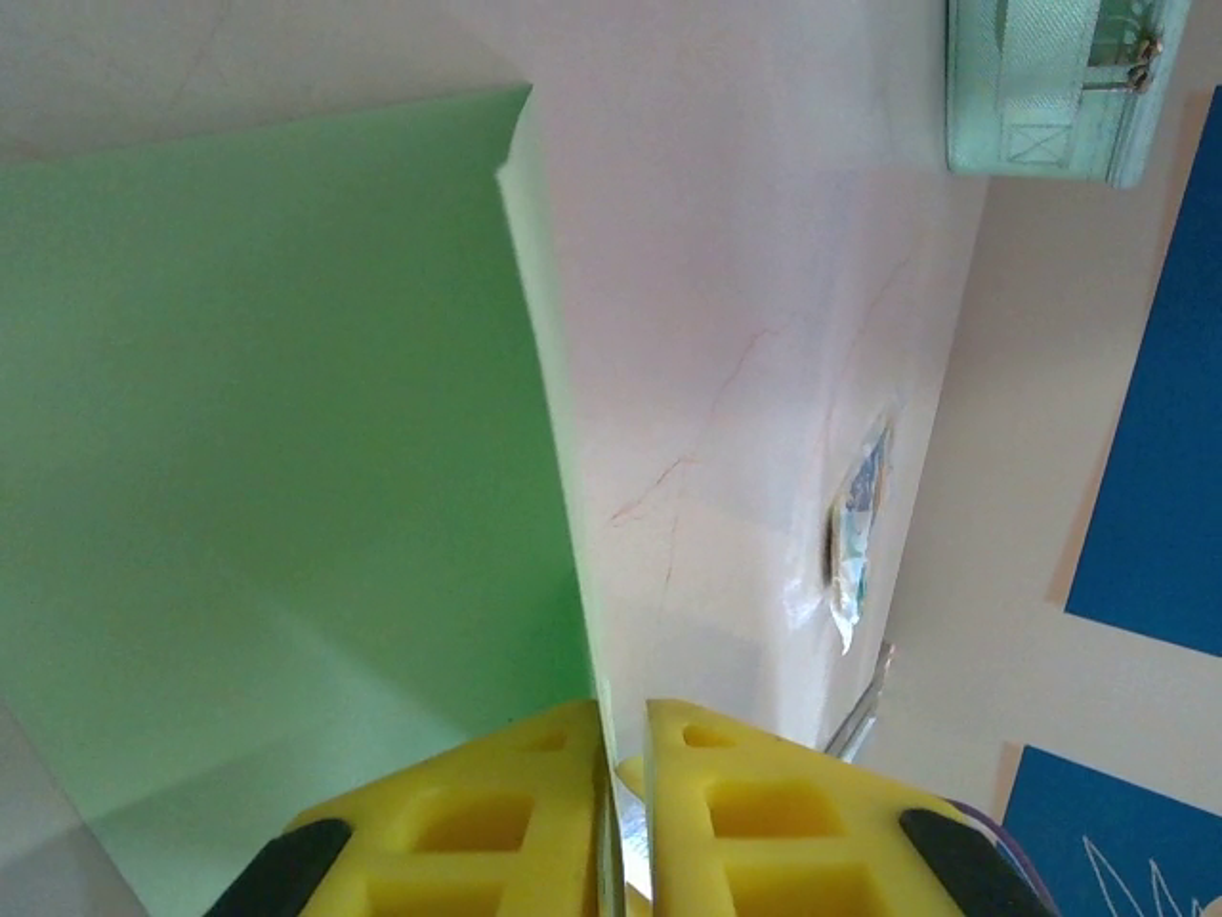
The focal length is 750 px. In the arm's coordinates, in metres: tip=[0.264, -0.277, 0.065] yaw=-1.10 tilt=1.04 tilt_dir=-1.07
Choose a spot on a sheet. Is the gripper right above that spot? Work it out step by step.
Sheet: at (268, 478)
Going straight down, the gripper lands at: (351, 619)
Gap right in the image ≈ -0.008 m
Gap up in the image ≈ 0.028 m
Image right, in the arm's axes = (cos(yaw), sin(yaw)) = (cos(-1.10), sin(-1.10)) = (0.454, -0.891)
Image up, in the arm's axes = (-sin(yaw), cos(yaw)) = (0.891, 0.454)
Move = gap right * image right + gap up * image up = -0.008 * (0.454, -0.891) + 0.028 * (0.891, 0.454) = (0.021, 0.020) m
New position = tip + move = (0.264, -0.277) + (0.021, 0.020) = (0.285, -0.257) m
Length of the move = sqrt(0.021^2 + 0.020^2) = 0.029 m
Lined up (within 0.02 m)? 0.029 >= 0.02, so no
